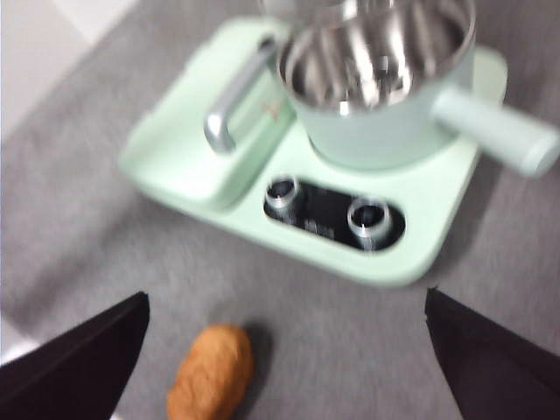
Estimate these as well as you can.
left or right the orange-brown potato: left
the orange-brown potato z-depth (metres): 0.32
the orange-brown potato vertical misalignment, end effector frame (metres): down by 0.17
